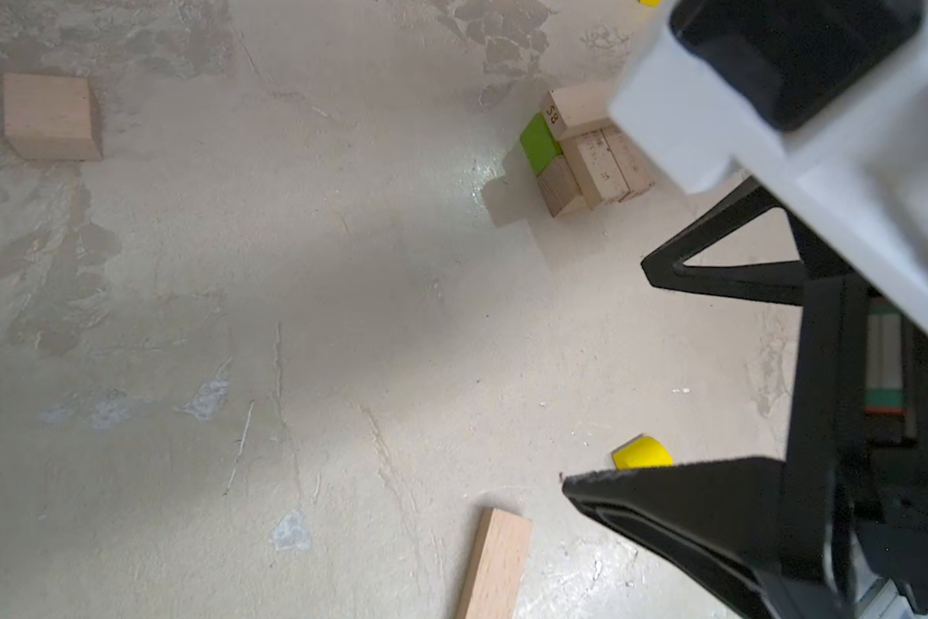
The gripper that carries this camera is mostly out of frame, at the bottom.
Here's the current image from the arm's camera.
How far in the gripper's pointing direction does the tan cube located at (x=53, y=128) lie beyond the fingertips? In inches, please. Return JSON. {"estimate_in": 7.1}
How far in the gripper's pointing direction does the lime-green brick located at (x=541, y=147) lie beyond the fingertips? In inches, please. Return JSON. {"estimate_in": 11.8}
How far in the gripper's pointing direction does the tan plank located at (x=499, y=553) lie beyond the fingertips? In inches, please. Return JSON. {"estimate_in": 5.0}
Across and up/down, how far is the tan cube located at (x=53, y=128) from where the TCP is pointing? In inches, please. Return JSON. Use signs: + is right and down. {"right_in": -8.2, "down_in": -2.0}
Before approaching the lime-green brick located at (x=541, y=147), how far must I move horizontally and vertically to be lined up? In inches, please. Return JSON. Positive means right and down. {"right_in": 0.3, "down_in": -0.9}
In image terms, is the tan plank located at (x=499, y=553) left of the end effector? Return JSON. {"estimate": true}
